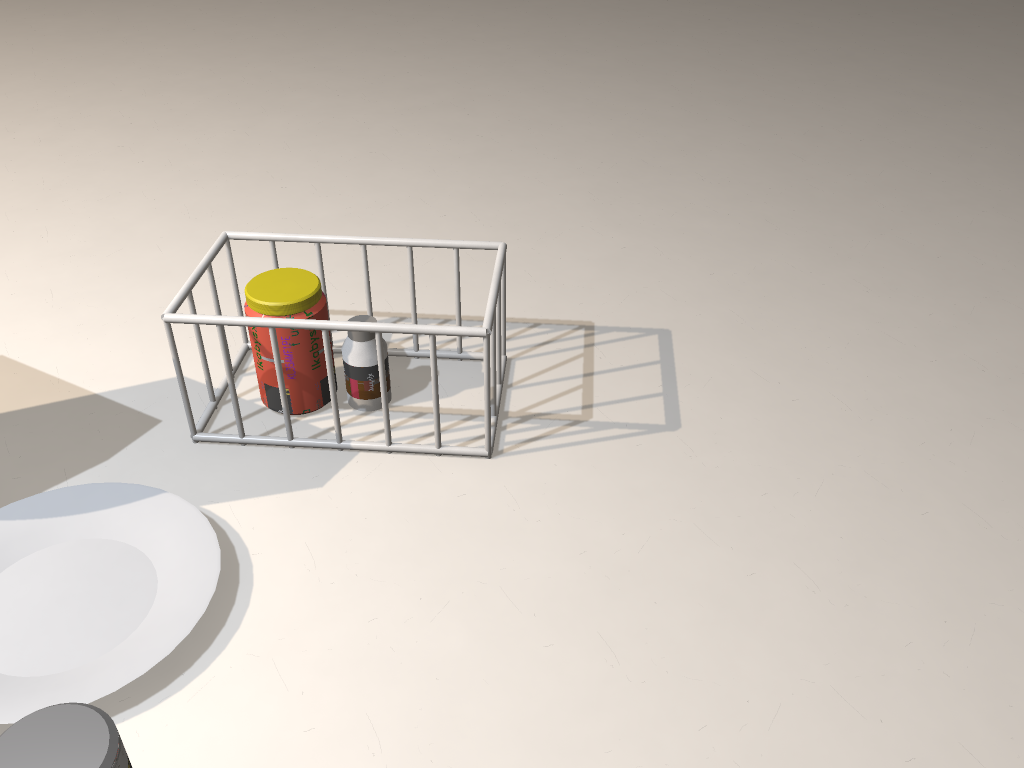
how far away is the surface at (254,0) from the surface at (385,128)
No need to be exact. Approx. 966 millimetres
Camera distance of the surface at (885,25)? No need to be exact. Approx. 2170 millimetres
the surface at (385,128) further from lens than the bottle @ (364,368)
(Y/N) Y
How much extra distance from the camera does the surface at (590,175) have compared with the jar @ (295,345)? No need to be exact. Approx. 553 millimetres
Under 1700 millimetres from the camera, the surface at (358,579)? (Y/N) Y
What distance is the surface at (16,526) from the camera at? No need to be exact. Approx. 815 millimetres
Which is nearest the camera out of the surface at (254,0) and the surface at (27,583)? The surface at (27,583)
